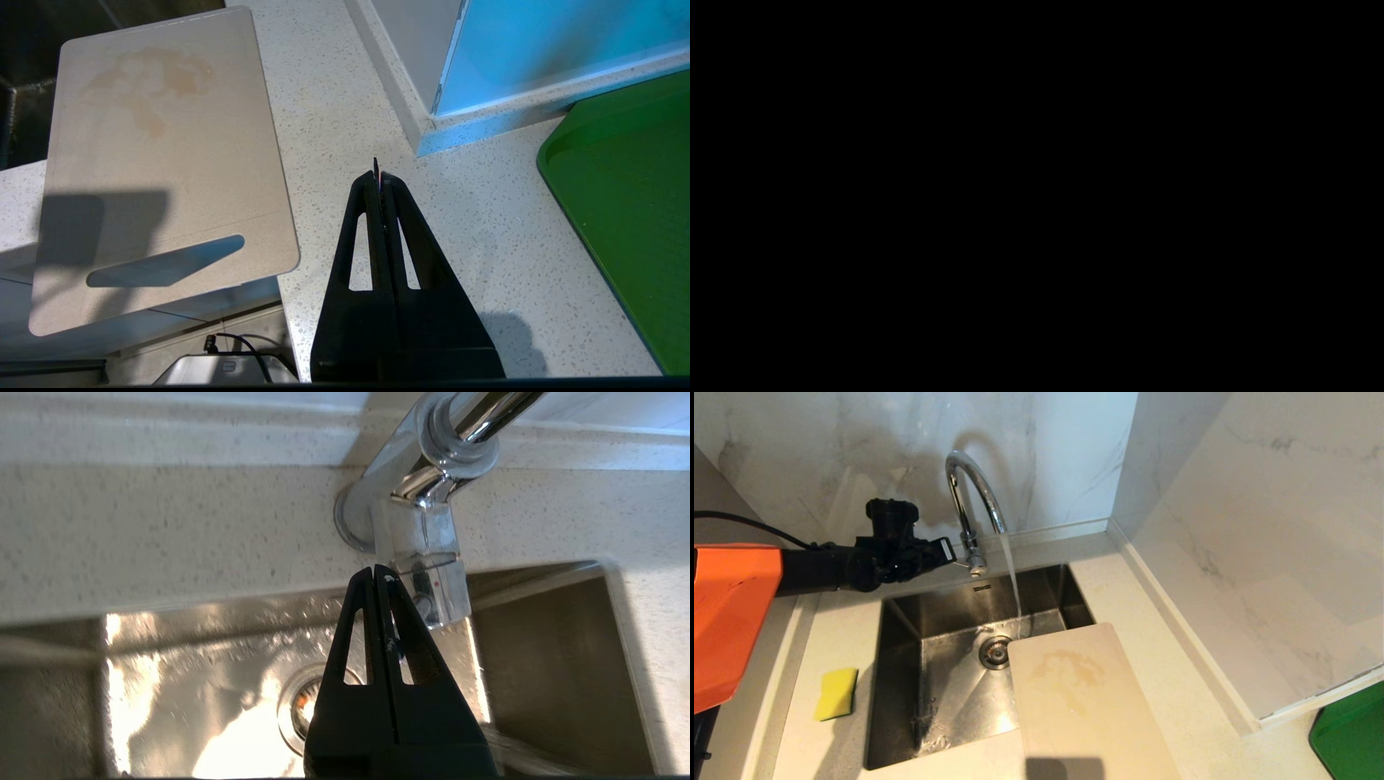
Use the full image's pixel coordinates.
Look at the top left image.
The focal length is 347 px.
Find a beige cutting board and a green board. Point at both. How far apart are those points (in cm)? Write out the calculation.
Beige cutting board: pixel (157, 162), depth: about 38.2 cm
Green board: pixel (625, 216), depth: about 33.9 cm
Offset in the image plane: about 49.1 cm
Depth offset = 38.2 - 33.9 = 4.3 cm
Distance = sqrt(offset in the image plane^2 + depth offset^2) = sqrt(49.1^2 + 4.3^2) = 49.3 cm
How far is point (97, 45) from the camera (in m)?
0.456
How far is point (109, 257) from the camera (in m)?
0.341
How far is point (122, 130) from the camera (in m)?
0.401
